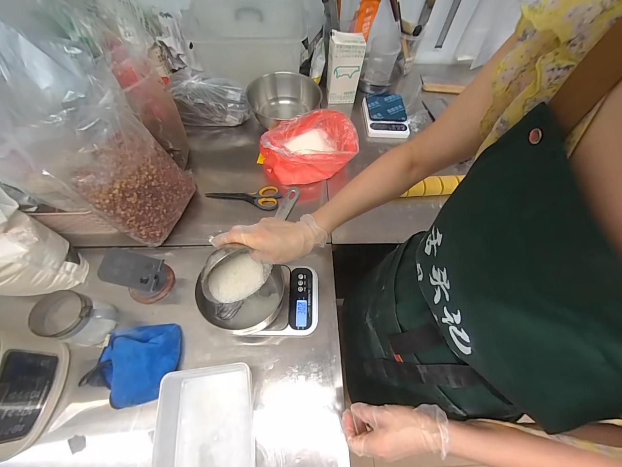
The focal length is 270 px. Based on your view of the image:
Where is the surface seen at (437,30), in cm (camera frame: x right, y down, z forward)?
(44.8, -71.8, 95.2)

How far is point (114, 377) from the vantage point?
46.4 centimetres

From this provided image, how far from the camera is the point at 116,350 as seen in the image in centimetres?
49.2

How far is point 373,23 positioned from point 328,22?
0.695 feet

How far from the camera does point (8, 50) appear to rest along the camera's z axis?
479mm

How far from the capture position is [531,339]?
0.219m

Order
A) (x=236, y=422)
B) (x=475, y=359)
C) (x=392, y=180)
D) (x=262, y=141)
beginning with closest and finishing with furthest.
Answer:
1. (x=475, y=359)
2. (x=392, y=180)
3. (x=236, y=422)
4. (x=262, y=141)

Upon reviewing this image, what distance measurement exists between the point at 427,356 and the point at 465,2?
3.649ft

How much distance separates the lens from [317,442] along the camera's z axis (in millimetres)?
478

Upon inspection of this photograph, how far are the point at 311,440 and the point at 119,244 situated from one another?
0.599 m

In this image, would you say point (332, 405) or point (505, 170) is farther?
point (332, 405)

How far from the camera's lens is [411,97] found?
105.0 centimetres

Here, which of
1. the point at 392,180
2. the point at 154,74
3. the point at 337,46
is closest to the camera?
the point at 392,180

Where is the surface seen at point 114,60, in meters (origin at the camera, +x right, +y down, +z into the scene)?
(-0.427, -0.376, 0.584)

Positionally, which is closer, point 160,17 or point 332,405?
point 332,405

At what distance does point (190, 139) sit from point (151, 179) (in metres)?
0.368

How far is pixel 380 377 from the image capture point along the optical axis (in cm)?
54.1

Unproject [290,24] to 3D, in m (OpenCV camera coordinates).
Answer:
(-0.073, -0.754, 0.970)

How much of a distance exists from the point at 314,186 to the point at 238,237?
1.306 feet

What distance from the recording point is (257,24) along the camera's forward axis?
94.4 cm

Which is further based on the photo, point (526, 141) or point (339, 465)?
point (339, 465)

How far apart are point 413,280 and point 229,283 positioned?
30.3cm

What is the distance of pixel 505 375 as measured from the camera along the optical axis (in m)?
0.248
